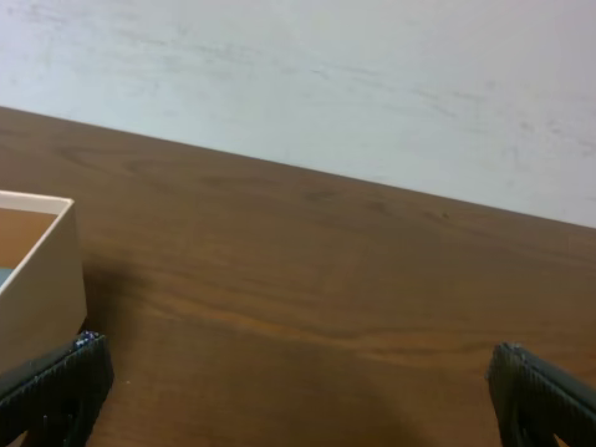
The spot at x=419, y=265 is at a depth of 44.9 cm.
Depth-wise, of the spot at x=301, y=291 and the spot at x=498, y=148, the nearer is the spot at x=301, y=291.
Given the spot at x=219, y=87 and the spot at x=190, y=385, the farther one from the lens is the spot at x=219, y=87.
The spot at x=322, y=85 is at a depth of 55.6 cm.
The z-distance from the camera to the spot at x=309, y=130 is 59.0 cm.
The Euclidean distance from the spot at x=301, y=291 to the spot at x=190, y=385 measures 13.6 cm.
